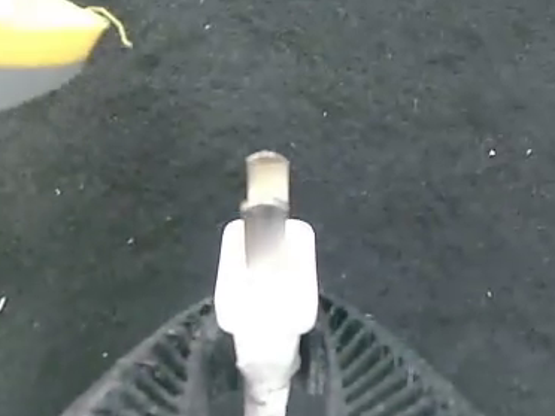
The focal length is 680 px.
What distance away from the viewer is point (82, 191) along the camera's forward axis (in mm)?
190

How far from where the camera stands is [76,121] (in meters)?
0.195

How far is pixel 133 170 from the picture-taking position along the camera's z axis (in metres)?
0.193

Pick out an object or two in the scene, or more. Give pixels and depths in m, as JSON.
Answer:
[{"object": "white two-prong plug", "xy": [269, 270], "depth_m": 0.116}]

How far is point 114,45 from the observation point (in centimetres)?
20.1

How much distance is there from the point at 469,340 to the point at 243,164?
8.3 centimetres

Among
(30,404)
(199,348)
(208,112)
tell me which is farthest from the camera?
(208,112)

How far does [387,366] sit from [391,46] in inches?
5.25

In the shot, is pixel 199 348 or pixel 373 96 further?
pixel 373 96

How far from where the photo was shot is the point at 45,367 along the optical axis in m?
0.177

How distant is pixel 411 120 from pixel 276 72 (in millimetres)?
44

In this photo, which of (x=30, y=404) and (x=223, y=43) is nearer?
(x=30, y=404)

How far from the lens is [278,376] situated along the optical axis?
0.395 ft

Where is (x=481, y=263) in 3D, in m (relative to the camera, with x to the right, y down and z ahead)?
(0.061, 0.016, 0.199)

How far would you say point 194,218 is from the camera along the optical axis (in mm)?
191

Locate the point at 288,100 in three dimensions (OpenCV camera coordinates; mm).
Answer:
(3, -32, 203)

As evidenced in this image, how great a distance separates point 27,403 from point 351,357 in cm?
10.3

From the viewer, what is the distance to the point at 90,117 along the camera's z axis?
0.196 meters
